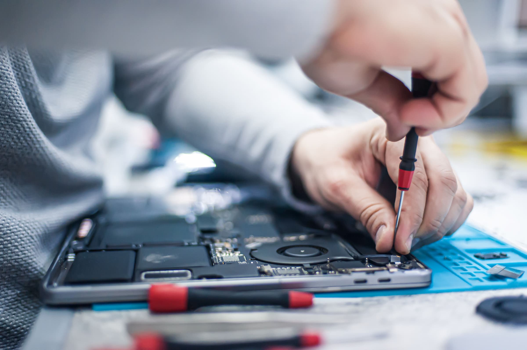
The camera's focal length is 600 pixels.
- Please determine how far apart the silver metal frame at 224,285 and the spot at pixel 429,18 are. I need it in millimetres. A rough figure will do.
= 178
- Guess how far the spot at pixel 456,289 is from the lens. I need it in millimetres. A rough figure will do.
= 350
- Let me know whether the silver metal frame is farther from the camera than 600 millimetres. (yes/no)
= No
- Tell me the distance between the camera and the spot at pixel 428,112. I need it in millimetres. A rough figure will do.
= 344
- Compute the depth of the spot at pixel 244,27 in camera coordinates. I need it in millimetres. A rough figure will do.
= 285
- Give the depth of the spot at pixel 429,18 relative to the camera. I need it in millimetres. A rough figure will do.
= 303
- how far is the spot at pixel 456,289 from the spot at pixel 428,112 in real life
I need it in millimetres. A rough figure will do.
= 104
